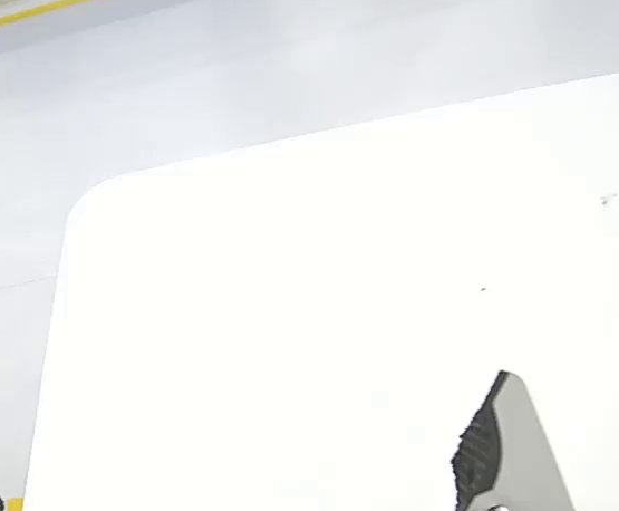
Point (566, 157) and point (417, 95): which is further from the camera?

point (417, 95)

Measure the straight-line distance from point (67, 471) to point (259, 359). Roughly is fine.

13 cm

Distance of point (495, 364) from camera < 20 cm? Write 1 for yes and 0 for no.

0

Which is closer: point (67, 471), point (90, 375)?

point (67, 471)

In this picture, how far from the camera is point (259, 359)? Roughly is fine.

32 cm

